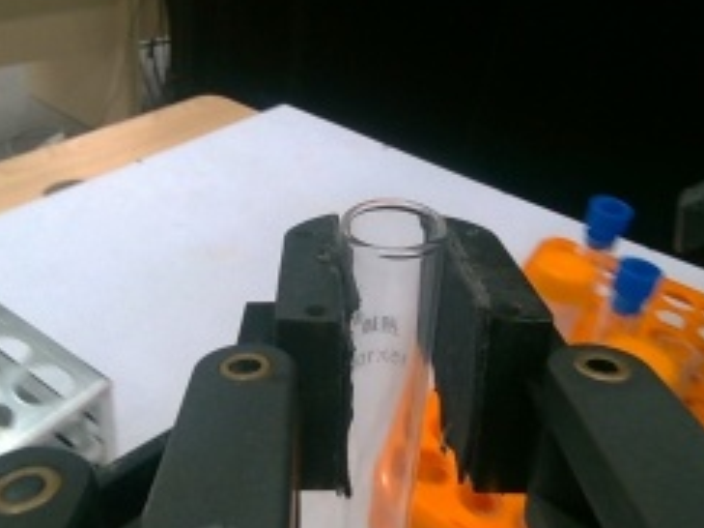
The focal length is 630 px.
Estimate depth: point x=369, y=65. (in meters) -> 1.338 meters or so.
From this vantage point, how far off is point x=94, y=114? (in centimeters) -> Its depth is about 200.1 centimeters.
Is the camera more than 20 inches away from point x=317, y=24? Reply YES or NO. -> YES.
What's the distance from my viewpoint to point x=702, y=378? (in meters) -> It's about 0.324 meters away.
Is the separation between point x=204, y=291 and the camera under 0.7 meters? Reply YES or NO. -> YES.
